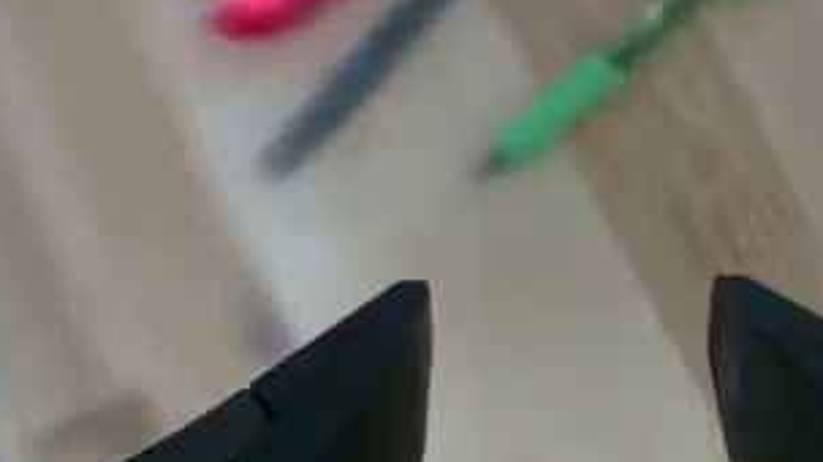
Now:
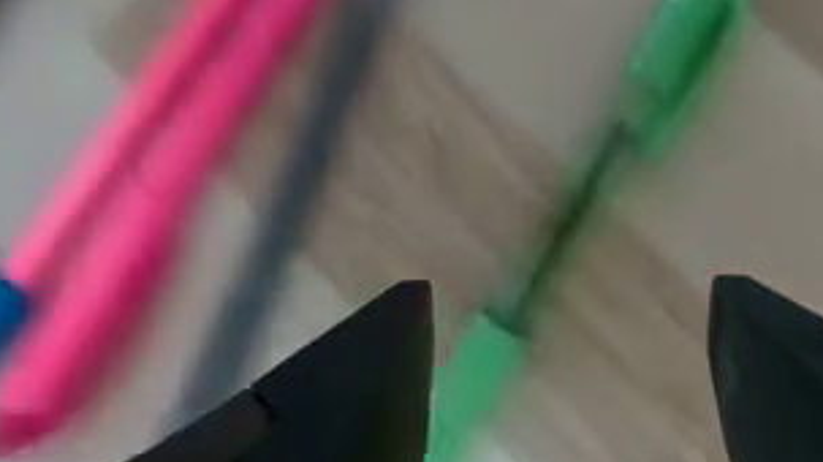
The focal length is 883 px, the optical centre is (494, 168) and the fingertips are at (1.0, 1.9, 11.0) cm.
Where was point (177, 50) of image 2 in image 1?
out of view
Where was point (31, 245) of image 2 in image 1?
out of view
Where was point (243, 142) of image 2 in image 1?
out of view
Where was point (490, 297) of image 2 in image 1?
[602, 43]
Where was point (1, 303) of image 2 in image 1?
out of view
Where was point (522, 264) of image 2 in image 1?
[629, 35]
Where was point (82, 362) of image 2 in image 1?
out of view
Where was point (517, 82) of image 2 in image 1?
out of view
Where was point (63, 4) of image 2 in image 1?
out of view
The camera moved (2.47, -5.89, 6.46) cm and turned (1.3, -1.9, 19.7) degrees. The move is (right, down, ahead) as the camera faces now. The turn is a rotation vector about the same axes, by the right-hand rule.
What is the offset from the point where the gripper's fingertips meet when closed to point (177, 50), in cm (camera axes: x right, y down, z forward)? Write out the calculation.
In image 1: out of view, so can't triangulate
Estimated depth ≈ 16.7 cm
Right of the camera = (x - centre x) * depth / focal length = (177 - 494) * 16.7 / 883 = -6.0 cm
Down from the camera = (y - centre y) * depth / focal length = (50 - 168) * 16.7 / 883 = -2.2 cm
From the fingertips = (right, down, depth) - fingertips = (-6.0, -2.2, 16.7) - (1.0, 1.9, 11.0) = (-7.0, -4.1, 5.7) cm
Would the fingertips close on that exact spot? no
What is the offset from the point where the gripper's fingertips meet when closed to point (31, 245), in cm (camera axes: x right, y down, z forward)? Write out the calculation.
In image 1: out of view, so can't triangulate
Estimated depth ≈ 16.9 cm
Right of the camera = (x - centre x) * depth / focal length = (31 - 494) * 16.9 / 883 = -8.9 cm
Down from the camera = (y - centre y) * depth / focal length = (245 - 168) * 16.9 / 883 = 1.5 cm
From the fingertips = (right, down, depth) - fingertips = (-8.9, 1.5, 16.9) - (1.0, 1.9, 11.0) = (-9.9, -0.4, 5.9) cm
Would the fingertips close on that exact spot? no
